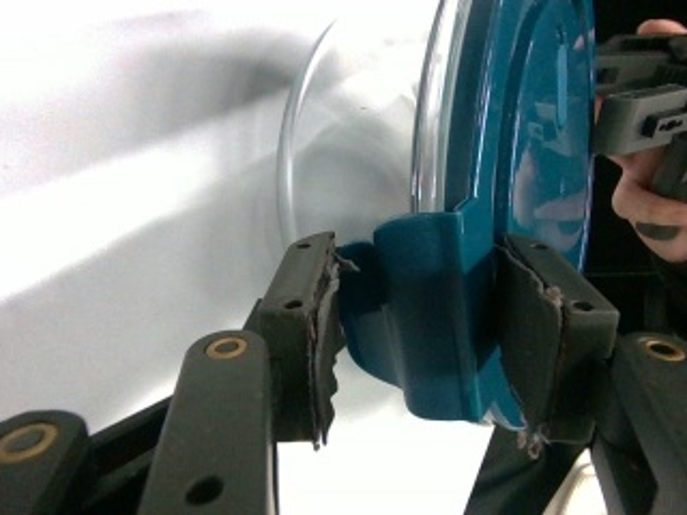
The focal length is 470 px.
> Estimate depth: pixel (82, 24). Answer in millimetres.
It's roughly 141 mm from the lens.
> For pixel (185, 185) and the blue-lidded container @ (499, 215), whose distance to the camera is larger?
The more distant is pixel (185, 185).
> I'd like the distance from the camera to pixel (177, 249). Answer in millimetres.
About 142 mm from the camera.
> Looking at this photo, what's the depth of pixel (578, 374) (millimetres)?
Its depth is about 70 mm.
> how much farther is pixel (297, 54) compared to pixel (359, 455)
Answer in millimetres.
36 mm, approximately.
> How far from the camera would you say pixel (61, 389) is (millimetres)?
Its depth is about 113 mm.
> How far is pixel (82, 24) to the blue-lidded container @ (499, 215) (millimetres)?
My estimate is 132 mm.
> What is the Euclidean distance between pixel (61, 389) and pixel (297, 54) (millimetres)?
roughly 156 mm
